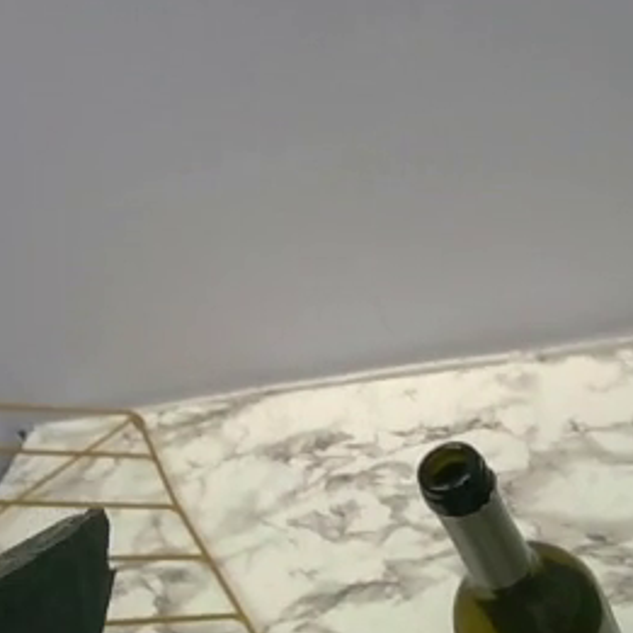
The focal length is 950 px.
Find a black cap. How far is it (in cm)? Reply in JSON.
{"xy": [454, 476], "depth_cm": 38.4}
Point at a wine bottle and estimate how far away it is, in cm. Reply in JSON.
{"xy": [537, 631], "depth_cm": 42.3}
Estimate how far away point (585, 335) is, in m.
0.852
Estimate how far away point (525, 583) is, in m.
0.422
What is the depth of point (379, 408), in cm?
89.0
